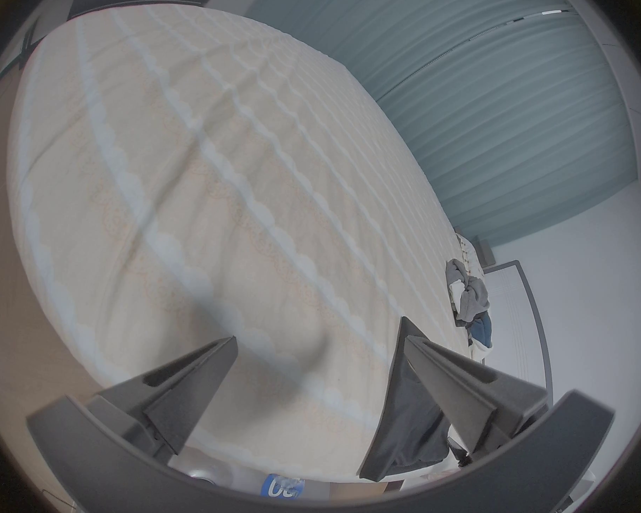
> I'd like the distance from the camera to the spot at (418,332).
It's roughly 24.9 cm from the lens.
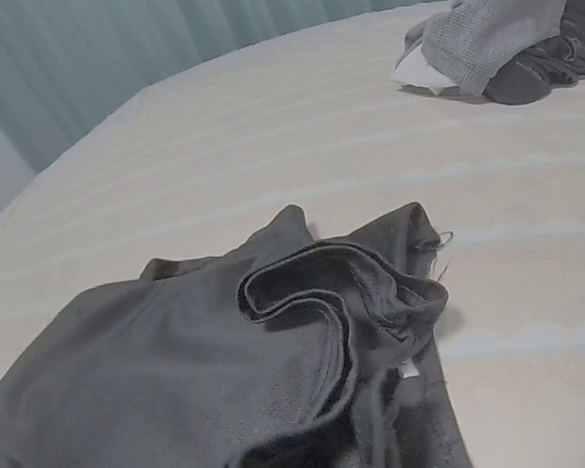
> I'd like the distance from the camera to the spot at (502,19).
It's roughly 30.3 cm from the lens.
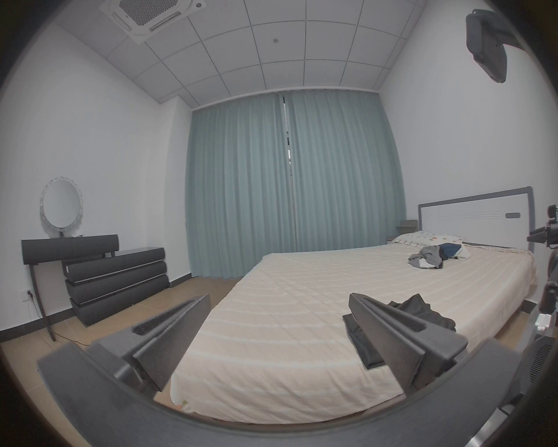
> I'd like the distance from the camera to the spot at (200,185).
It's roughly 209.3 cm from the lens.
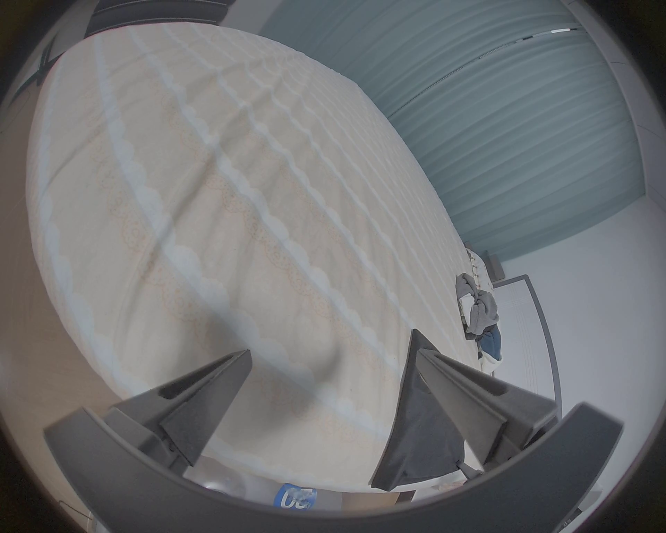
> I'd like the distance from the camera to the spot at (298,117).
It's roughly 22.9 cm from the lens.
